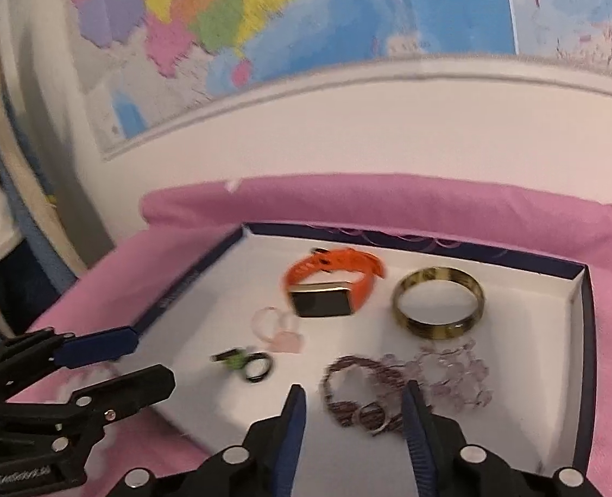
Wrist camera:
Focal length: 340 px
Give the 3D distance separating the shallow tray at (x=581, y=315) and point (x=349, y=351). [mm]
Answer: 146 mm
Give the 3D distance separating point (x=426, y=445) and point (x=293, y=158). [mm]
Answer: 342 mm
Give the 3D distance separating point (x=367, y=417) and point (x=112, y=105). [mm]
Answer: 675 mm
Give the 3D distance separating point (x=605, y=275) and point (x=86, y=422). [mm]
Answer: 313 mm
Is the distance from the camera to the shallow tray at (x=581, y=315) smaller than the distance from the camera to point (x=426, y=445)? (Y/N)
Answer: N
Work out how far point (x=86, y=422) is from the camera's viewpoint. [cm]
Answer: 10.1 cm
